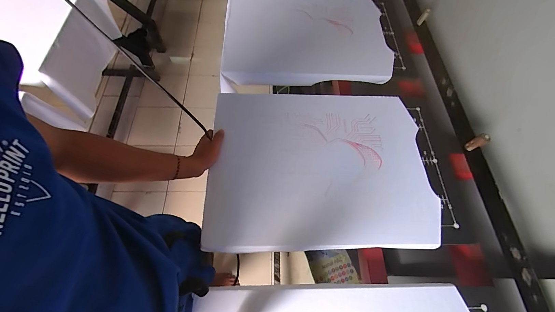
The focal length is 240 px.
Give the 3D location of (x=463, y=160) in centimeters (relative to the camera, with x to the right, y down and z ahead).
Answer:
(49.8, 1.3, 64.7)

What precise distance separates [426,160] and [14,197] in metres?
0.718

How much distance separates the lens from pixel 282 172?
0.597 m

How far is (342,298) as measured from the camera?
1.520 feet

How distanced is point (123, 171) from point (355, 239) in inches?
19.19

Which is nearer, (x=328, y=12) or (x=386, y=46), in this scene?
(x=386, y=46)

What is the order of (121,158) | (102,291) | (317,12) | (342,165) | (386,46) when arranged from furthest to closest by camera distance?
(317,12), (386,46), (342,165), (121,158), (102,291)

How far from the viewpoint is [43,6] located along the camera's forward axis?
103.5 cm

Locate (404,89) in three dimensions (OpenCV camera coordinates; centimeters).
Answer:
(39.9, -20.7, 75.8)

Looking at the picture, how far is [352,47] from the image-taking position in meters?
0.804

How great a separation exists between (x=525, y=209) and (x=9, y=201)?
0.948 metres

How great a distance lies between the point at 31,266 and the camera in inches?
7.21

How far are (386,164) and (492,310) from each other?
0.343 metres

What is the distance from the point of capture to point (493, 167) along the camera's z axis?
683 millimetres

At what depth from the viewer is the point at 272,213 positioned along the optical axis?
543 millimetres

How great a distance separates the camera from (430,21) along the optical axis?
0.836 meters

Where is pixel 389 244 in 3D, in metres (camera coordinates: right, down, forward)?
(0.241, 0.191, 0.519)

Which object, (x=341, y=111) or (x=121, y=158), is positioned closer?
(x=121, y=158)

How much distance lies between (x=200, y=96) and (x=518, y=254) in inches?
75.94

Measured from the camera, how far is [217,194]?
558mm

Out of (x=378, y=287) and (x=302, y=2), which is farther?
(x=302, y=2)

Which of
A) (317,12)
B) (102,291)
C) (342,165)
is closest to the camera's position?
(102,291)

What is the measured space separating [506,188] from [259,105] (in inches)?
27.89
